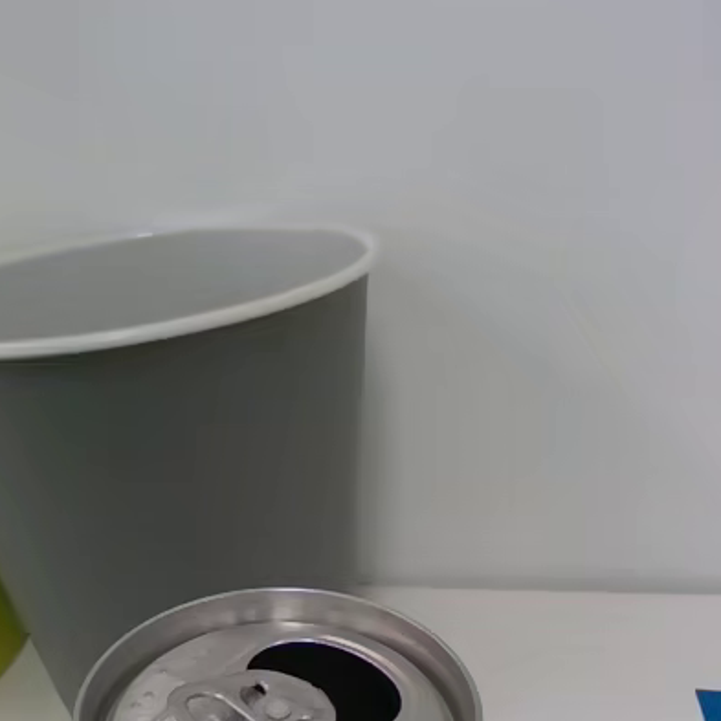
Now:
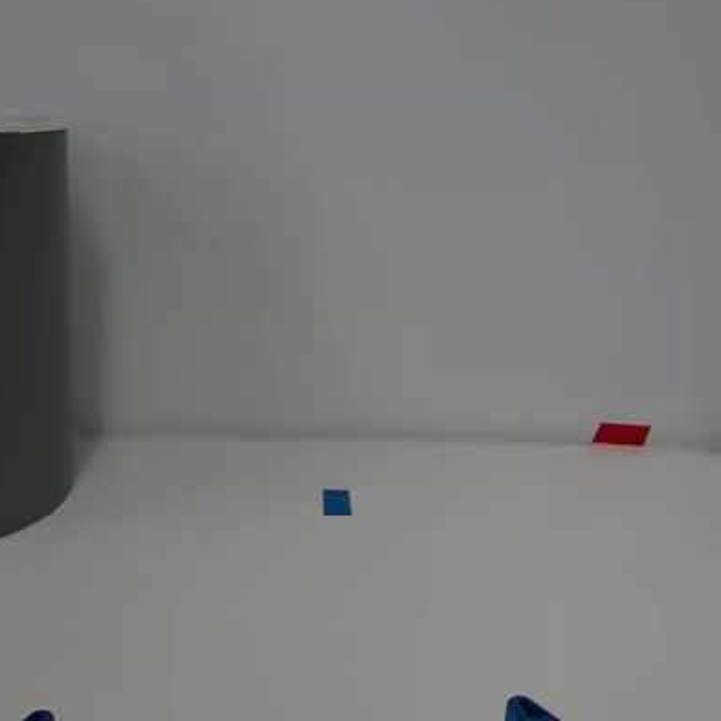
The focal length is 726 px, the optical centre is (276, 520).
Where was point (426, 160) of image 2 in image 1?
out of view
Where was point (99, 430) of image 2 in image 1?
[369, 577]
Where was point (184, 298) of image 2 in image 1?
[488, 424]
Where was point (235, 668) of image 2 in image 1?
out of view
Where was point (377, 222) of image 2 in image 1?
out of view
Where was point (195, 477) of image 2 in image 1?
[508, 664]
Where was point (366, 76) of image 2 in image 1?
out of view
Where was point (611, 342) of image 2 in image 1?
out of view
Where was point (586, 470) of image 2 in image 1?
out of view
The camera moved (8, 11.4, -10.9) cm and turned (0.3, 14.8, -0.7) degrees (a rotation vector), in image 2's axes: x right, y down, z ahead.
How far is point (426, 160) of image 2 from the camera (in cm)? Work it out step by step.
Same point in image 1: out of view, so can't triangulate
Estimated depth: about 49.2 cm
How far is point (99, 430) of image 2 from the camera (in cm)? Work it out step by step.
Same point in image 1: (369, 577)
Lens distortion: small
With the camera's turn undone = (369, 577) rotated by (-0.3, -14.8, 0.7) degrees = (180, 581)
Shift in y = 581 - 430 = 151 px
Pixels from centre = 581 - 520 = 61 px
Depth = (focal length * move down - pixels from centre * move ahead) / shift = (726 * 11.4 - 61 * (-10.9)) / 151 = (8276.4 - (-664.9)) / 151 = 8941.3 / 151 = 59.2 cm
